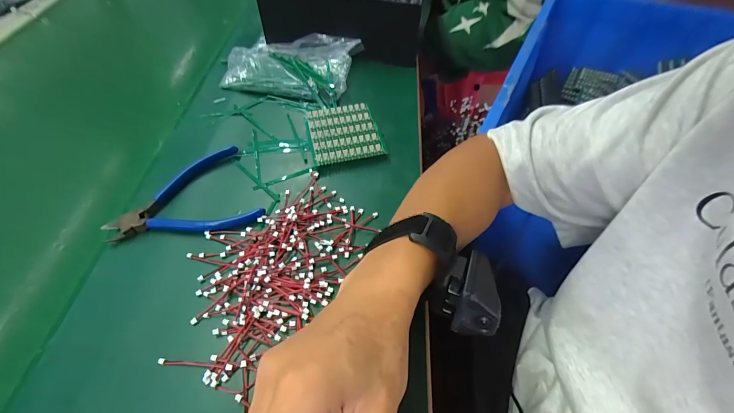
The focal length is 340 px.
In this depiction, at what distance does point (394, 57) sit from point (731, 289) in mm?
601

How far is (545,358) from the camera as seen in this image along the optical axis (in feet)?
1.163

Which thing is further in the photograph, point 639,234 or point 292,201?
point 292,201

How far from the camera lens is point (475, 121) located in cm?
70.9

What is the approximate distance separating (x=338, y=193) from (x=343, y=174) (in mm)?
29

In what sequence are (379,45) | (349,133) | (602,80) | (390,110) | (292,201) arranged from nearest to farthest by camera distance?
(292,201)
(349,133)
(390,110)
(379,45)
(602,80)

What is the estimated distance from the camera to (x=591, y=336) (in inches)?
11.56

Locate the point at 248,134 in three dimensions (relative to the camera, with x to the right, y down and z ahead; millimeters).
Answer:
(-144, -88, 415)

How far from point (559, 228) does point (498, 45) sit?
0.782m

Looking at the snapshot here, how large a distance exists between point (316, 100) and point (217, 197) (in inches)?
7.04

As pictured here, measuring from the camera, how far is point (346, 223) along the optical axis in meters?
0.330

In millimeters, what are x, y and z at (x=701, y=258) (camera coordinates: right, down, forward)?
(216, 34, 221)

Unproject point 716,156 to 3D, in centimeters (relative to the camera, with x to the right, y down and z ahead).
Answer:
(21.2, -3.0, 20.7)

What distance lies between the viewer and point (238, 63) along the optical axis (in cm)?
47.5

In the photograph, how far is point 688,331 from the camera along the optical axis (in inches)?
9.01

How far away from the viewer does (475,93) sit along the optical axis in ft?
3.786

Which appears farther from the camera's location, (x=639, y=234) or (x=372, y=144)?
(x=372, y=144)

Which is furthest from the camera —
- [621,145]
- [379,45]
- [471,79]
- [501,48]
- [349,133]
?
[471,79]

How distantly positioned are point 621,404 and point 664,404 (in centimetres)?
4.2

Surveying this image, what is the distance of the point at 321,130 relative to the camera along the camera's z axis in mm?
398

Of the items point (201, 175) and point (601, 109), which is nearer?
point (601, 109)

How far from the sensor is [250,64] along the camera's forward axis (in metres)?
0.473

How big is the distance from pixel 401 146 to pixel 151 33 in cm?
101.1
